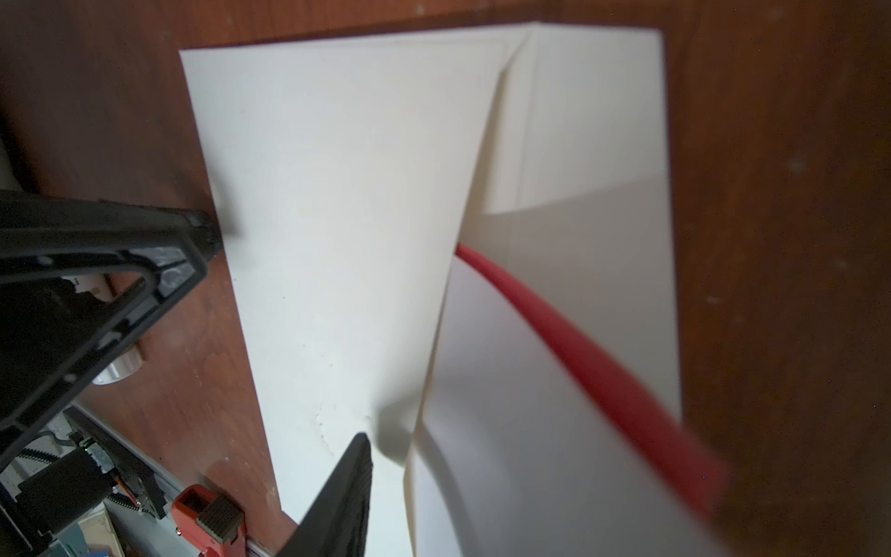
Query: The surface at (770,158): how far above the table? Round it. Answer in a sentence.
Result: It's 0 cm up.
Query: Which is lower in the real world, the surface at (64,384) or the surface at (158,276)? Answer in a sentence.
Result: The surface at (158,276) is lower.
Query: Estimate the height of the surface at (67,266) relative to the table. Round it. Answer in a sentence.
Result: It's 4 cm up.
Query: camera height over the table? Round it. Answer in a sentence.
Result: It's 7 cm up.
